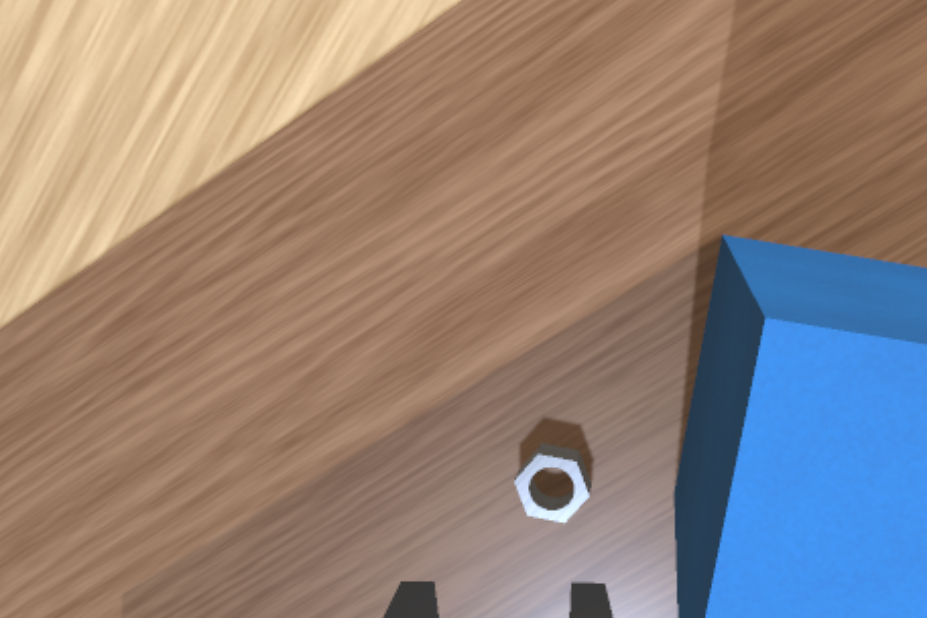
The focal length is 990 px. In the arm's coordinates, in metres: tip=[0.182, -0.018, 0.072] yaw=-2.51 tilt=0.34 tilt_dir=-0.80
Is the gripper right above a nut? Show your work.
Nut: at (545, 503)
Spot straight below the gripper: (582, 369)
Offset right in the picture ~ -0.007 m
Offset up in the picture ~ -0.026 m
Picture right, in the arm's axes = (cos(yaw), sin(yaw)) = (cos(-2.51), sin(-2.51)) = (-0.807, -0.590)
Picture up, in the arm's axes = (-sin(yaw), cos(yaw)) = (0.590, -0.807)
Move = offset right * picture right + offset up * picture up = -0.007 * (-0.807, -0.590) + (-0.026) * (0.590, -0.807) = (-0.010, 0.025) m
Target = tip + move = (0.182, -0.018) + (-0.010, 0.025) = (0.172, 0.007) m
Length of the move = sqrt((-0.010)**2 + 0.025**2) = 0.027 m
Lined up (within 0.02 m)? 0.027 >= 0.02, so no
